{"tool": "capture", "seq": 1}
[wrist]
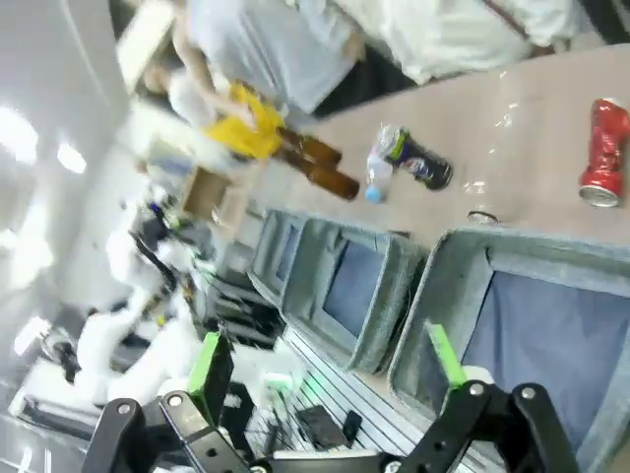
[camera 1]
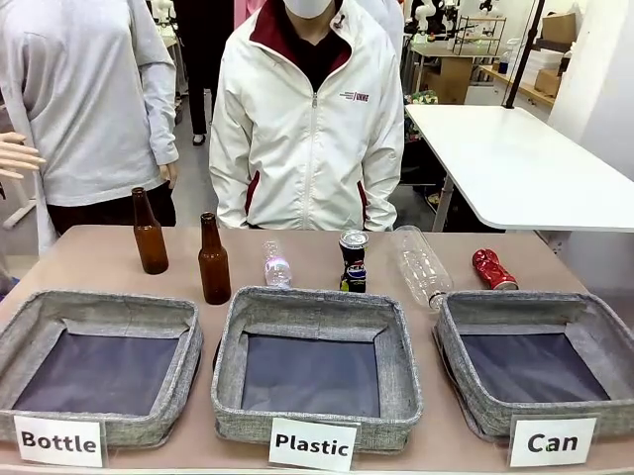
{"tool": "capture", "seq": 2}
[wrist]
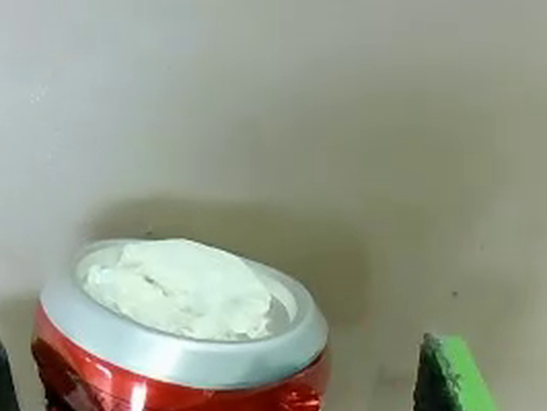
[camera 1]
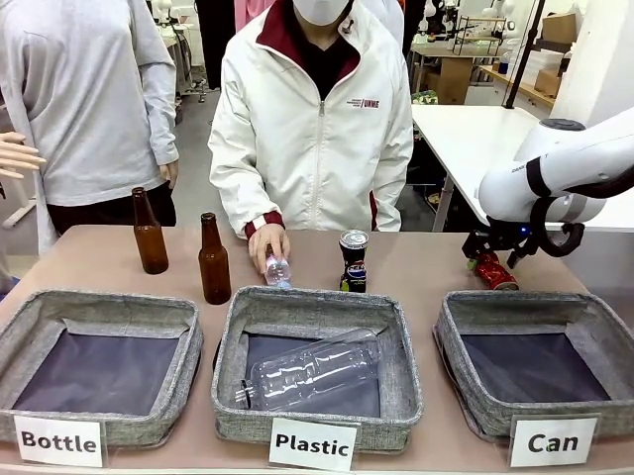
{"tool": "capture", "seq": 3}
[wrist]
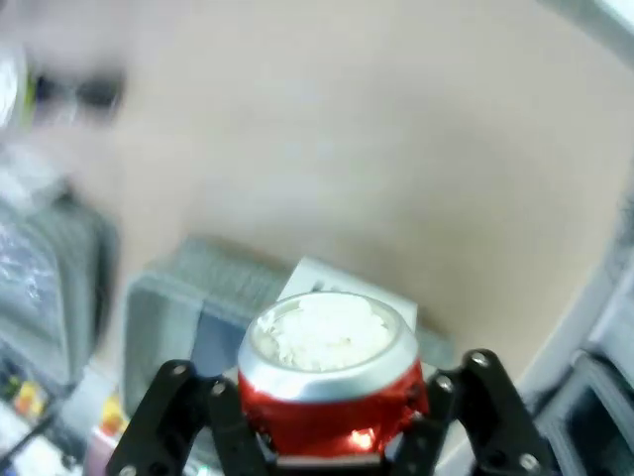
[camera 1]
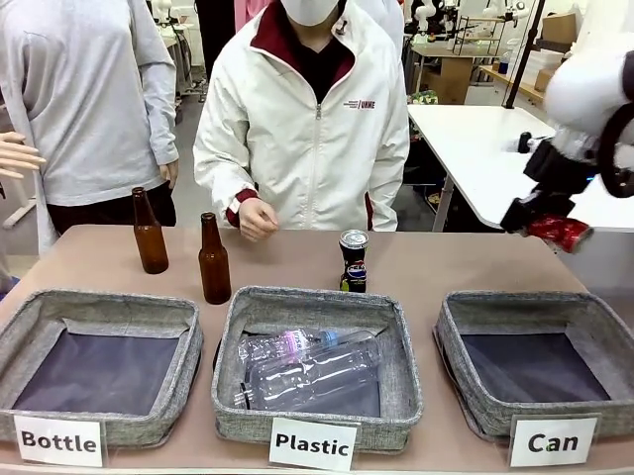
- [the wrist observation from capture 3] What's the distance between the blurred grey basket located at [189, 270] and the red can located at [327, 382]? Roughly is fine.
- Roughly 0.2 meters
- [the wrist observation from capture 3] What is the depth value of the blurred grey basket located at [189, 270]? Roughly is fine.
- Roughly 0.3 meters
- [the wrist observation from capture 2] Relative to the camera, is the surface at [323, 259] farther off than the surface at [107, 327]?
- Yep
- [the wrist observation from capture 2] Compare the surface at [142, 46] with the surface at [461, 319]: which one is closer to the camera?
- The surface at [142, 46]
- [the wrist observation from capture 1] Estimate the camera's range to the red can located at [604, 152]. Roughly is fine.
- Roughly 0.3 meters
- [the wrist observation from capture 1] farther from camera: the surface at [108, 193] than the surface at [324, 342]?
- Yep
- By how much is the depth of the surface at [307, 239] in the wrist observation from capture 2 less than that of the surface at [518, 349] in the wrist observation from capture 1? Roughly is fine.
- 0.2 meters
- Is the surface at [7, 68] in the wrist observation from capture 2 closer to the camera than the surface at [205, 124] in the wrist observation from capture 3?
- Yep
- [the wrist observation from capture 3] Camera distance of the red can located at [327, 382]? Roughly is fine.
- Roughly 0.1 meters
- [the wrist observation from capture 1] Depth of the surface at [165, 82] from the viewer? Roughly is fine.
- Roughly 2.1 meters
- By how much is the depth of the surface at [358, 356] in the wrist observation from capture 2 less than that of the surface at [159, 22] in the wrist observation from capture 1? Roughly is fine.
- 3.5 meters
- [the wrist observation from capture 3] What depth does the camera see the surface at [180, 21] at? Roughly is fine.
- Roughly 0.3 meters
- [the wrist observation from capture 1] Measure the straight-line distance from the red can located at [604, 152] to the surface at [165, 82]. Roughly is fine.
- Roughly 2.4 meters
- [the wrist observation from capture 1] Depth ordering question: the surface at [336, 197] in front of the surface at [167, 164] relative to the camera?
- Yep
